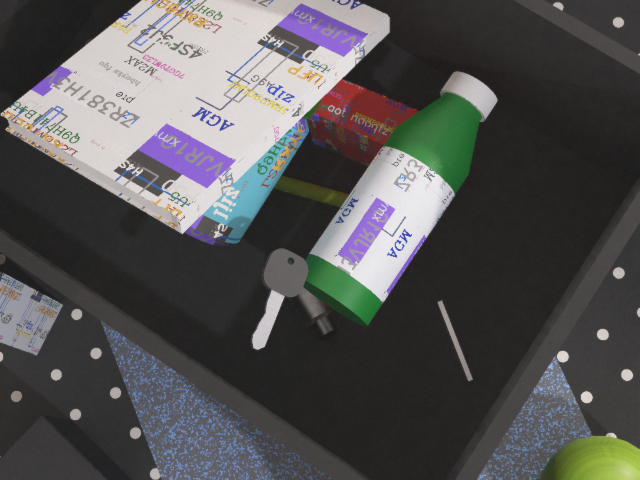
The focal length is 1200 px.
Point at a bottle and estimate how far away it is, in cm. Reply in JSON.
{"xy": [398, 201], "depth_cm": 64.7}
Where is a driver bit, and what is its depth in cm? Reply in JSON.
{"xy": [455, 341], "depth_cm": 74.4}
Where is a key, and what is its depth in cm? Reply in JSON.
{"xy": [280, 287], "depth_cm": 63.7}
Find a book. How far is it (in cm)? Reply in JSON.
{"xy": [191, 94], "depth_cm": 62.4}
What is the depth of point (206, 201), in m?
0.586
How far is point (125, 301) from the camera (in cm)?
76.8
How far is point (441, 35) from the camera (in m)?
0.724
